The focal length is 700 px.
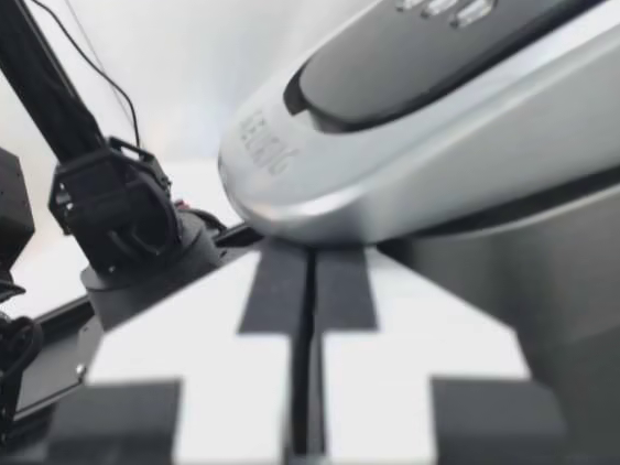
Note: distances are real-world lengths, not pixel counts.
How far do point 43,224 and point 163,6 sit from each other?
0.294m

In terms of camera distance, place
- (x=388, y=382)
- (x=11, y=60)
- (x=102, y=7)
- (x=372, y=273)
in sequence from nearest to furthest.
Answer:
(x=388, y=382) < (x=372, y=273) < (x=11, y=60) < (x=102, y=7)

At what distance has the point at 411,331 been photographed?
0.073 m

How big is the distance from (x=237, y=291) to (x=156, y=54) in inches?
31.28

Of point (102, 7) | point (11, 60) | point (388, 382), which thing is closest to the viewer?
point (388, 382)

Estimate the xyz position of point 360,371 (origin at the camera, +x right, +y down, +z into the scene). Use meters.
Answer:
(0.005, 0.013, 0.066)

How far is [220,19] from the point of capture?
802 mm

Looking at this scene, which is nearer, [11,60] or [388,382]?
[388,382]

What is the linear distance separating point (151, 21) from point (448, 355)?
0.803m

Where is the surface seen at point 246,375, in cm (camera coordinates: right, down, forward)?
(-0.6, 1.3, 6.6)

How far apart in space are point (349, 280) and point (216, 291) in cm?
1.6

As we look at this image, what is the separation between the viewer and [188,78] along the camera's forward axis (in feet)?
2.770

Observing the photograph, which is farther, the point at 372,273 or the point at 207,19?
the point at 207,19

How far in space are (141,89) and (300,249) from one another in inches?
31.68

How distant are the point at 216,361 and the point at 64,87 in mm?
398

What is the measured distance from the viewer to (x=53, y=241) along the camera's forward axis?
0.846 meters

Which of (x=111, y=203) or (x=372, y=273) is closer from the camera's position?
(x=372, y=273)

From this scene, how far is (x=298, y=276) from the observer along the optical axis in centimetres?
8.8

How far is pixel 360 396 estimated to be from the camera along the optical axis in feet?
0.205

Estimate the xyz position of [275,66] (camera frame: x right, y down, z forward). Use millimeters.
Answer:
(-40, -196, 830)

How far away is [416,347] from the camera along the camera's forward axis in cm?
7.0

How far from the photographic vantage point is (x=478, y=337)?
0.071 m

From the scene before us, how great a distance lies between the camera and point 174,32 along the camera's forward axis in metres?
0.812
